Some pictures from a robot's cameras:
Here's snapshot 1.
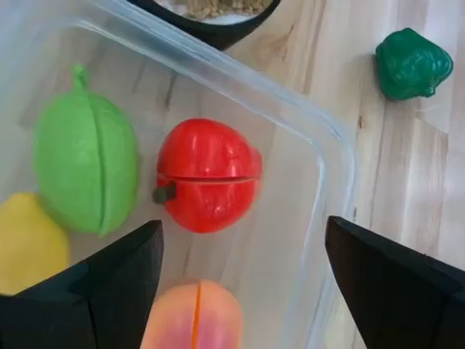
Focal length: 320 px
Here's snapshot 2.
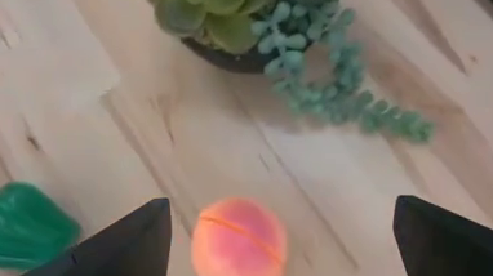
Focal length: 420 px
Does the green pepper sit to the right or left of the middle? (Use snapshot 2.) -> Left.
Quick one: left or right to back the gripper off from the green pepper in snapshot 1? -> Left.
